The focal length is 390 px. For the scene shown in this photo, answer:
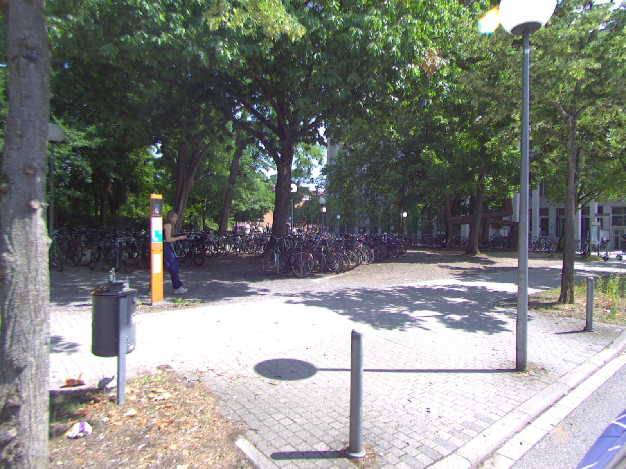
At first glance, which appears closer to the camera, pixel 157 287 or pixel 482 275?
pixel 157 287

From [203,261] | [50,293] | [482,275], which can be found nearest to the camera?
[50,293]

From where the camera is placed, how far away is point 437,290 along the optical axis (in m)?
8.97

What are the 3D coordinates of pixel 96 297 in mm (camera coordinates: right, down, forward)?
(-3826, 1068, 6868)

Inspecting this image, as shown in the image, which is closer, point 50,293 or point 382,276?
point 50,293

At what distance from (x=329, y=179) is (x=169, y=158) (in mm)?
16787

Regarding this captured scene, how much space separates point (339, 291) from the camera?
8.31 metres

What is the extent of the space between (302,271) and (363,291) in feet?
9.77

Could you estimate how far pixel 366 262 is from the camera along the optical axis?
14824 millimetres

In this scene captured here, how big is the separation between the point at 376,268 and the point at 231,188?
18164mm

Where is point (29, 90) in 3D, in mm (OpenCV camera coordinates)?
(-1454, -715, 1987)

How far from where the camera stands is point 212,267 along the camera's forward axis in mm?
12556

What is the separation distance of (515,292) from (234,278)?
22.0ft

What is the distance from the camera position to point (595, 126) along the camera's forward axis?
8.69m

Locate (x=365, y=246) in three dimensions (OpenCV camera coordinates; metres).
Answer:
(2.11, 0.46, 15.65)

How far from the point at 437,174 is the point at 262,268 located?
416 inches

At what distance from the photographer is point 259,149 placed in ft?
49.6

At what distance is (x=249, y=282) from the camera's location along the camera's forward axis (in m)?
9.39

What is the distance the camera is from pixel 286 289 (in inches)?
331

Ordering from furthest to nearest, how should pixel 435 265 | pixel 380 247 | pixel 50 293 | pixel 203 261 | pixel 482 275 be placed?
pixel 380 247, pixel 435 265, pixel 203 261, pixel 482 275, pixel 50 293

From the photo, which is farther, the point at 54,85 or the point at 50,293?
the point at 50,293

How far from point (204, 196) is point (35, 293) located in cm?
2598

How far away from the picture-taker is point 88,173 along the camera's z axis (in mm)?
21224
